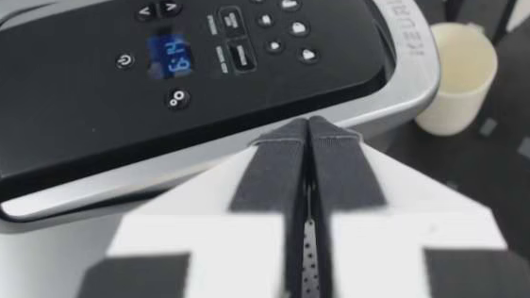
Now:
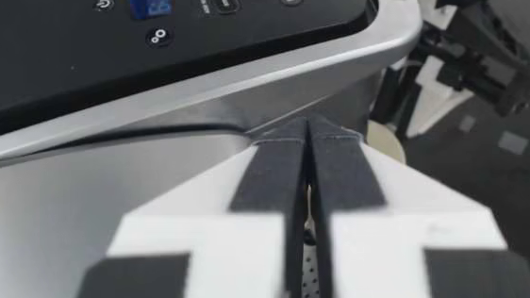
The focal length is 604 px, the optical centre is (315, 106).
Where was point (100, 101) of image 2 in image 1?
[121, 164]
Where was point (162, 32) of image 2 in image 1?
[181, 94]
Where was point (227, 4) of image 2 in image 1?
[245, 62]
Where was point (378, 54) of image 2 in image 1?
[396, 114]
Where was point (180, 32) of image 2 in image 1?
[198, 94]
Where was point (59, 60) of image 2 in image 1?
[82, 122]
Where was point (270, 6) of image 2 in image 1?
[288, 64]
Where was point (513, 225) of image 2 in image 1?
[527, 235]
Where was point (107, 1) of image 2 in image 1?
[128, 58]
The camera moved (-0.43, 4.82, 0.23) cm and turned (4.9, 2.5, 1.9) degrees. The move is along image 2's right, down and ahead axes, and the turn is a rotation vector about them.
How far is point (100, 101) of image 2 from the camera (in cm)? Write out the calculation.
Same point in image 1: (121, 164)
Lens distortion: small
Corrected for the turn = (121, 164) rotated by (-4.9, -2.5, -1.9) degrees = (92, 225)
Shift in y = 225 − 101 = 124 px
Pixels from centre = 225 − 106 = 119 px
Depth = (focal length × move down − pixels from centre × move ahead) ÷ shift = (604 × 4.82 − 119 × 0.23) ÷ 124 = (2911.28 − 27.37) ÷ 124 = 2883.91 ÷ 124 = 23.3 cm
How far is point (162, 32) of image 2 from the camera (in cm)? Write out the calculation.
Same point in image 1: (181, 94)
Lens distortion: small
Corrected for the turn = (181, 94) rotated by (-4.9, -2.5, -1.9) degrees = (153, 151)
Shift in y = 151 − 32 = 119 px
Pixels from centre = 151 − 106 = 45 px
Depth = (focal length × move down − pixels from centre × move ahead) ÷ shift = (604 × 4.82 − 45 × 0.23) ÷ 119 = (2911.28 − 10.35) ÷ 119 = 2900.93 ÷ 119 = 24.4 cm
